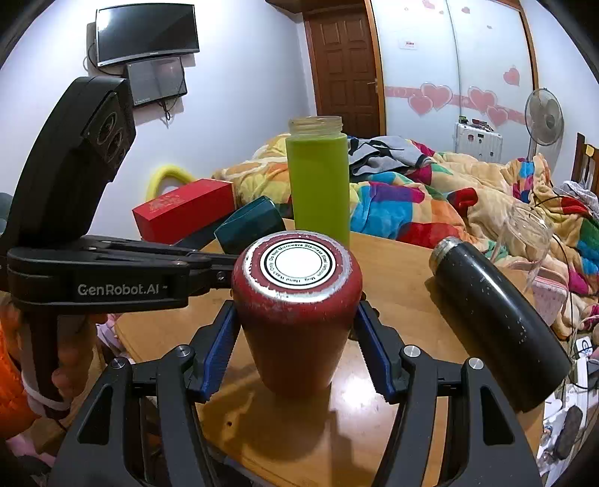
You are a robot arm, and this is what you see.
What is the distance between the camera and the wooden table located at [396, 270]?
Around 0.276 metres.

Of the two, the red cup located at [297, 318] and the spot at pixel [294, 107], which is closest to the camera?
The red cup located at [297, 318].

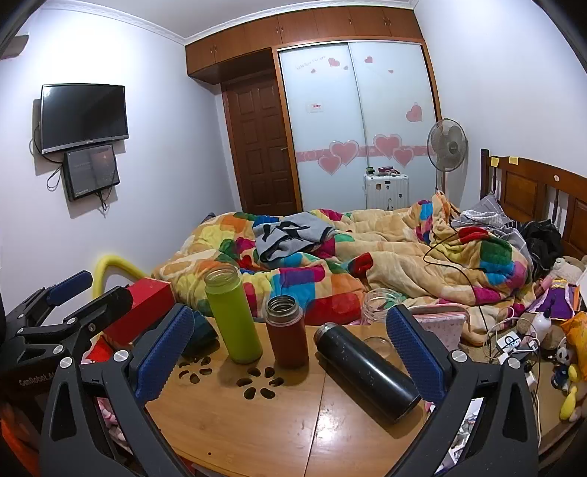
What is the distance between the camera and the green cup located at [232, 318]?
Around 0.337 metres.

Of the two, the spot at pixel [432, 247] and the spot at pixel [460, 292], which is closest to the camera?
The spot at pixel [460, 292].

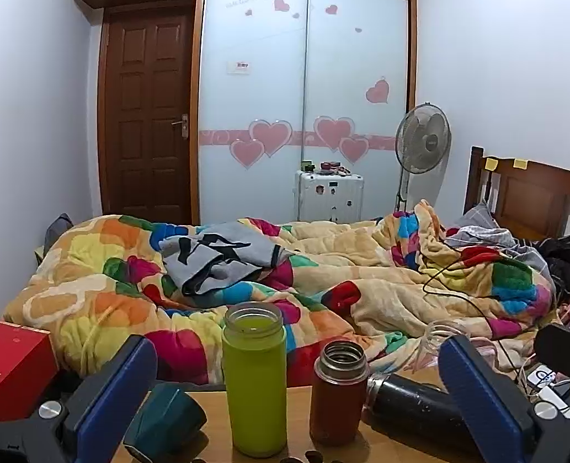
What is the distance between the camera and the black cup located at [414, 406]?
Around 0.337 metres.

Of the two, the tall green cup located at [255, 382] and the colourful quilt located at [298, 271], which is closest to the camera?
The tall green cup.

